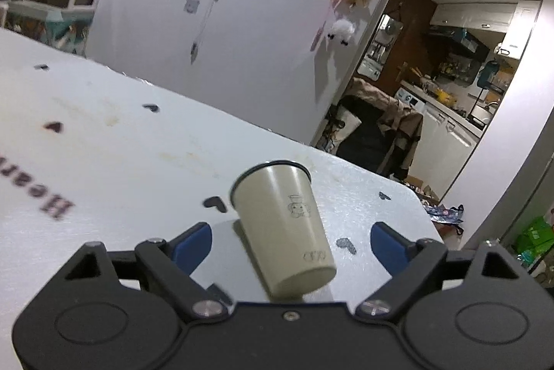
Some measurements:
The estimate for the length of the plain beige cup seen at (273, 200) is 12.1 cm.
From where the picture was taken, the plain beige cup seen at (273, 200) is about 23.9 cm away.
